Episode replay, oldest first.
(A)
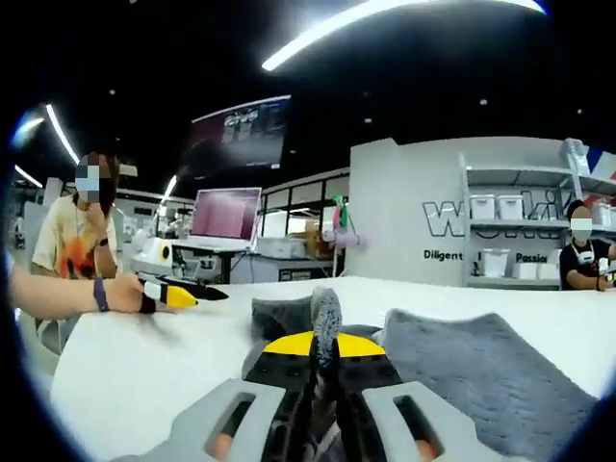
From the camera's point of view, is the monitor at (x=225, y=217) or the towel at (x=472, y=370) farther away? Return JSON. {"value": "monitor"}
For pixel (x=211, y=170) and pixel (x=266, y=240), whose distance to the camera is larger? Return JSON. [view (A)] {"value": "pixel (x=266, y=240)"}
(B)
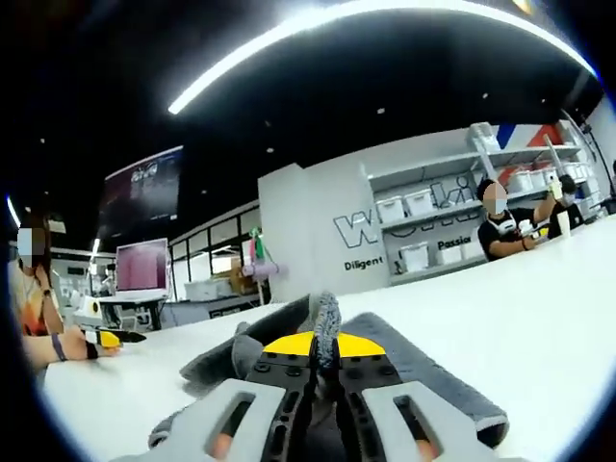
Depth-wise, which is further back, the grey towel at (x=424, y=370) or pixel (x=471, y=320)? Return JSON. {"value": "pixel (x=471, y=320)"}
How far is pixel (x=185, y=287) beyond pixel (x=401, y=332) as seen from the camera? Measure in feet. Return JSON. {"value_ft": 6.4}
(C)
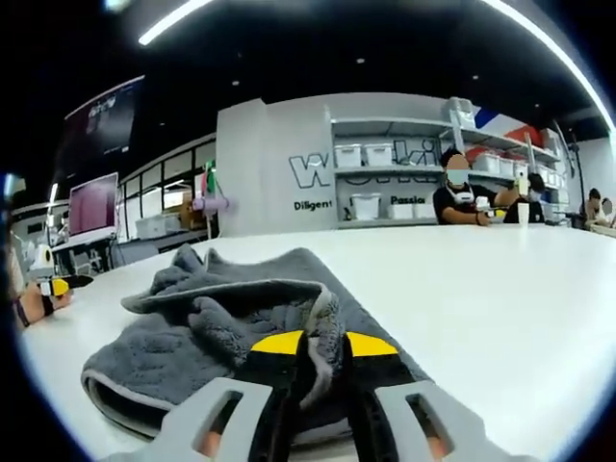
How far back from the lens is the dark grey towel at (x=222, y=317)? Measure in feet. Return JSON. {"value_ft": 0.4}
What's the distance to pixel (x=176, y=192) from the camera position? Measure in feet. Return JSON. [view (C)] {"value_ft": 11.6}
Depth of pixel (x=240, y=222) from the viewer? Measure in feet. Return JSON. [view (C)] {"value_ft": 8.8}
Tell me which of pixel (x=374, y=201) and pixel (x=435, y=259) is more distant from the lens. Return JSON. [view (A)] {"value": "pixel (x=374, y=201)"}
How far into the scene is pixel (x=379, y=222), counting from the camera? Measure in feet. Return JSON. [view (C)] {"value_ft": 6.9}
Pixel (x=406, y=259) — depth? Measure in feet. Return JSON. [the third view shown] {"value_ft": 1.3}
